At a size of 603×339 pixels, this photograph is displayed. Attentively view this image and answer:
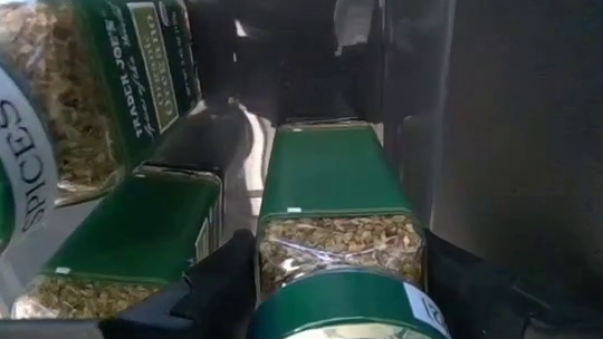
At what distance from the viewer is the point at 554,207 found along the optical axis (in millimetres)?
181

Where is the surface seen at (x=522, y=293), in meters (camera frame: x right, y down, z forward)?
(0.040, 0.023, 0.065)

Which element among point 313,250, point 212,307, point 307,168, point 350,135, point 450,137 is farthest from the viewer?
point 450,137

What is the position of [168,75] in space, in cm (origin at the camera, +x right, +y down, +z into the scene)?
(-4.1, -2.9, 11.1)

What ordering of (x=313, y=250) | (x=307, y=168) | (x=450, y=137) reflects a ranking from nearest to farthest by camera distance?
(x=313, y=250) → (x=307, y=168) → (x=450, y=137)

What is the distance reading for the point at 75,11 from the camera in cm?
7.6

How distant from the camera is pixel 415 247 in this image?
0.085 metres

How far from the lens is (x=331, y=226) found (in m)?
0.088

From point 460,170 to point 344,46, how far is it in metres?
0.080

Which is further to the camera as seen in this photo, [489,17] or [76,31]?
[489,17]

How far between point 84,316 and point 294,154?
7.6 centimetres

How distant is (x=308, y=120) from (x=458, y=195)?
3.29 inches

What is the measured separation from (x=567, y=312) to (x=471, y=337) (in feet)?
0.062

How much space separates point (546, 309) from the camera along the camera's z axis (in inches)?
2.34

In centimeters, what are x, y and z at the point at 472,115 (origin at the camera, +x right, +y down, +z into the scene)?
(7.6, -2.4, 16.1)

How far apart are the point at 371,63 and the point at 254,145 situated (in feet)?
0.203

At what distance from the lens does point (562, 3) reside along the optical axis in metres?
0.143

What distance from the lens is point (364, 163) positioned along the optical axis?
0.382 feet

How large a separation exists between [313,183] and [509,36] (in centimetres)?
10.8

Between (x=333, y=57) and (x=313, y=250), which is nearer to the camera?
(x=313, y=250)

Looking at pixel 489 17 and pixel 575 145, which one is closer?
pixel 489 17

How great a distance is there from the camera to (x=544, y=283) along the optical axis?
20.2cm

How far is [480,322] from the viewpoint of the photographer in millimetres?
68
